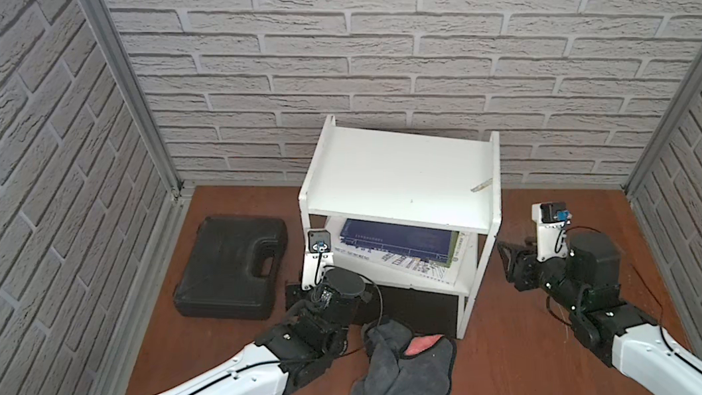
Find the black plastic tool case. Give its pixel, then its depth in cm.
(208, 269), 100.2 cm
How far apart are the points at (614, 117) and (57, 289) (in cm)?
118.3
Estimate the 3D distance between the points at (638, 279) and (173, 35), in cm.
110.7
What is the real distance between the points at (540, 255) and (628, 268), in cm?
45.6
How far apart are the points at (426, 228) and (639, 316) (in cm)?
30.3
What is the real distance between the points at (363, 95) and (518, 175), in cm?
46.8
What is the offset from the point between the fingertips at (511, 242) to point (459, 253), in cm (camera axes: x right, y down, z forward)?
-9.1, 1.9, 1.0
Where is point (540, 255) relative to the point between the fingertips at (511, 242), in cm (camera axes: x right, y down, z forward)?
1.6, 1.8, -10.8
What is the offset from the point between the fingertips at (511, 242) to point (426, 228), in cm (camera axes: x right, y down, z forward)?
-16.5, -2.4, -14.8
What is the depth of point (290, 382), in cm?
58.0
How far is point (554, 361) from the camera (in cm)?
93.3
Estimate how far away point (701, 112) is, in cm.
101.0
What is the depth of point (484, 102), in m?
1.086
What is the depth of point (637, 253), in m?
1.103
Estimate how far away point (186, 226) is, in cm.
114.2
